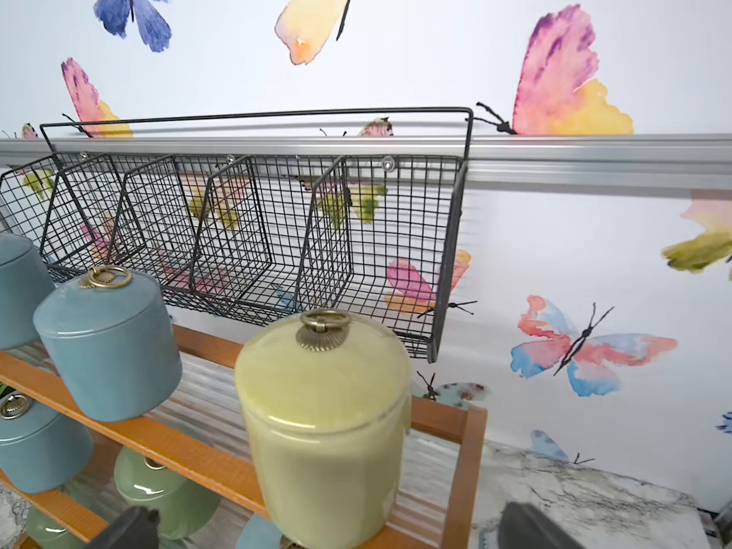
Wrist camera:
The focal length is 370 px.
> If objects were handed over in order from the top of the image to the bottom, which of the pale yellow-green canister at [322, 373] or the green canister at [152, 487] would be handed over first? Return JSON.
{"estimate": "the pale yellow-green canister"}
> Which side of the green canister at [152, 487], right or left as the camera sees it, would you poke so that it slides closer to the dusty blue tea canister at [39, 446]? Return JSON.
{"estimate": "right"}
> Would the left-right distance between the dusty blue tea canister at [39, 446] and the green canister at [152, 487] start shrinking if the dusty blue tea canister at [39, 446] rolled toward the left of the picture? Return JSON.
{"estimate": "no"}
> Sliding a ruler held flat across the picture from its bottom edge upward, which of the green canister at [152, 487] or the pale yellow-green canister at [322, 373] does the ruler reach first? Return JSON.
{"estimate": "the green canister"}
